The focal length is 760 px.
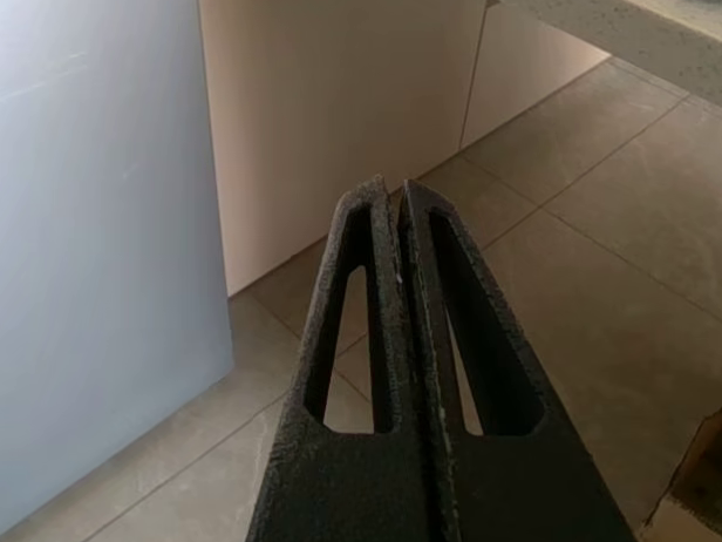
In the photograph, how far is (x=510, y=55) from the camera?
144.2 centimetres

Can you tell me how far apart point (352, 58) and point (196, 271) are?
1.288 ft

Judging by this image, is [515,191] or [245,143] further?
[515,191]

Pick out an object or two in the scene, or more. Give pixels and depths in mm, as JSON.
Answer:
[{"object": "floor", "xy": [608, 273], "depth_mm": 1457}]

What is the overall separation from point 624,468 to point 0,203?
0.965 m

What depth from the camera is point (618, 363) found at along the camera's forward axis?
1.325 meters

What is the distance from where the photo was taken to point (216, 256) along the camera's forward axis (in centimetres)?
101.7

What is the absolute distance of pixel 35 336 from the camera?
2.834 ft

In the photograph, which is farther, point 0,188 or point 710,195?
point 710,195

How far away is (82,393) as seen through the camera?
3.221 ft

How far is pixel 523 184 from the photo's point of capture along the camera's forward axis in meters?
1.607

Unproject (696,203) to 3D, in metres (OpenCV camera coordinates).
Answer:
(0.694, -0.144, 1.594)

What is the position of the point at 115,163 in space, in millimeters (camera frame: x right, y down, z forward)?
(-269, -117, 801)

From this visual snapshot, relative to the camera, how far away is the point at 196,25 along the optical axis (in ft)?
2.533

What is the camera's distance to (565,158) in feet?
5.456

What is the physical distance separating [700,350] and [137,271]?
973 millimetres

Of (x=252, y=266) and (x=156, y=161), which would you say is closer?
(x=156, y=161)

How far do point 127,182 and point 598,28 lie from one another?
0.537 meters
